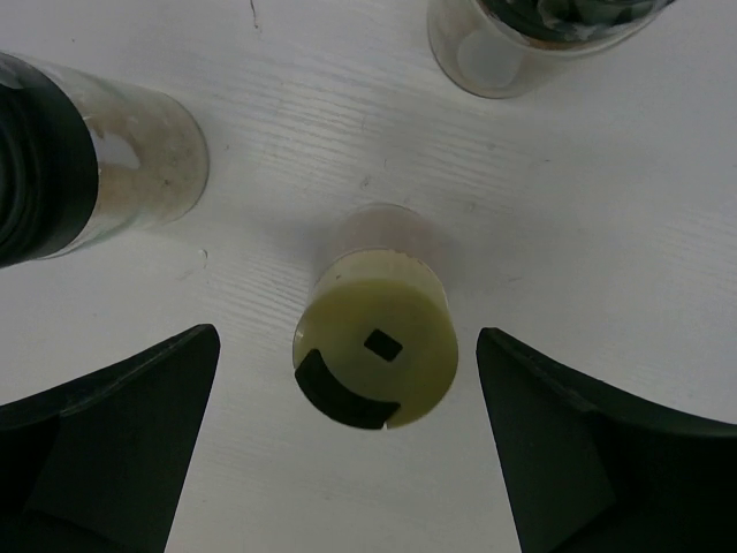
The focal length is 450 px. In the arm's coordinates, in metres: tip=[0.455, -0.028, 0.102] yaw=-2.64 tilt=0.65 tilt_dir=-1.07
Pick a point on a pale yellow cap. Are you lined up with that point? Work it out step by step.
Pale yellow cap: at (374, 357)
Where the gripper would land if it went straight down: (347, 335)
Gap right in the image ≈ 0.009 m
Gap up in the image ≈ 0.002 m
Image right, in the arm's axes = (cos(yaw), sin(yaw)) = (cos(-2.64), sin(-2.64)) = (-0.877, -0.481)
Image up, in the arm's axes = (-sin(yaw), cos(yaw)) = (0.481, -0.877)
Move = gap right · image right + gap up · image up = 0.009 · (-0.877, -0.481) + 0.002 · (0.481, -0.877) = (-0.007, -0.006) m
Goal = tip + move = (0.455, -0.028) + (-0.007, -0.006) = (0.448, -0.034) m
Distance to move = √((-0.007)² + (-0.006)²) = 0.009 m
Lined up (within 0.02 m)? 0.009 < 0.02, so yes
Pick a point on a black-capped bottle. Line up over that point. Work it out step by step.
Black-capped bottle: at (86, 173)
Where the gripper would land if it went straight down: (347, 335)
Gap right in the image ≈ -0.074 m
Gap up in the image ≈ 0.052 m
Image right, in the arm's axes = (cos(yaw), sin(yaw)) = (cos(-2.64), sin(-2.64)) = (-0.877, -0.481)
Image up, in the arm's axes = (-sin(yaw), cos(yaw)) = (0.481, -0.877)
Move = gap right · image right + gap up · image up = -0.074 · (-0.877, -0.481) + 0.052 · (0.481, -0.877) = (0.090, -0.010) m
Goal = tip + move = (0.455, -0.028) + (0.090, -0.010) = (0.545, -0.038) m
Distance to move = √(0.090² + (-0.010)²) = 0.091 m
Lined up already (within 0.02 m)? 0.091 ≥ 0.02, so no
